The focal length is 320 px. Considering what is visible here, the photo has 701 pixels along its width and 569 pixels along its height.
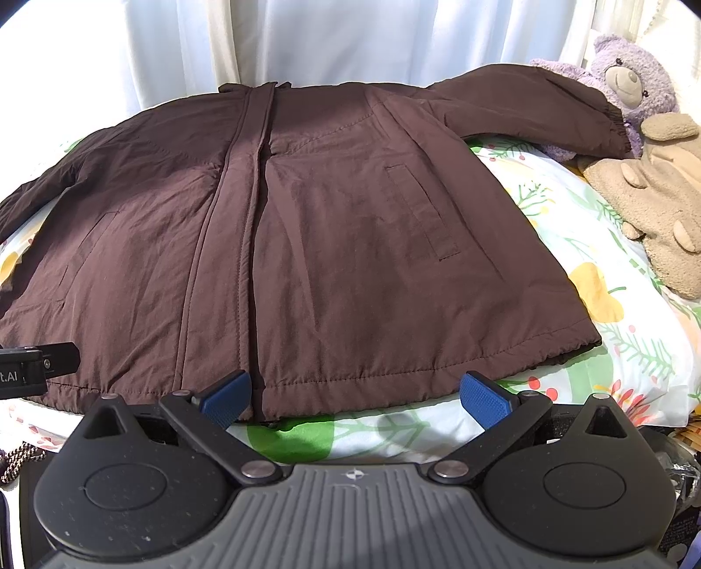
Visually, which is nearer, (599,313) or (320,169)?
(599,313)

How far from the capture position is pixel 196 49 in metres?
0.490

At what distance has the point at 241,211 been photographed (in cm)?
29.4

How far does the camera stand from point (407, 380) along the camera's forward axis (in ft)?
0.665

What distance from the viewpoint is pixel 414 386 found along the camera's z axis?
20.1cm

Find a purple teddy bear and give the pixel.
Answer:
(631, 83)

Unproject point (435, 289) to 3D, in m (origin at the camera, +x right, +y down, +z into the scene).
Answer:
(0.061, -0.002, 0.246)

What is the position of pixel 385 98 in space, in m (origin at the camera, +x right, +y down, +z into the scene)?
(0.053, -0.347, 0.506)

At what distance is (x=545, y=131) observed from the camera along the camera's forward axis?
414 mm

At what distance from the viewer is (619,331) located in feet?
0.736

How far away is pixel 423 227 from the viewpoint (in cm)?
28.9

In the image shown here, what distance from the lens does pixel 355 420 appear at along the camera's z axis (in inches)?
7.52

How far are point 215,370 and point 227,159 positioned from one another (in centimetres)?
28.5

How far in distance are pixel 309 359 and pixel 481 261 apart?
16.8cm

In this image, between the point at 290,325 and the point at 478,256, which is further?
the point at 478,256

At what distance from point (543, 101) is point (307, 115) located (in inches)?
17.09

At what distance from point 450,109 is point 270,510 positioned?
56.6 cm

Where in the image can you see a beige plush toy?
[657, 197]

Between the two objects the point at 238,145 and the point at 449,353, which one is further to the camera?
the point at 238,145
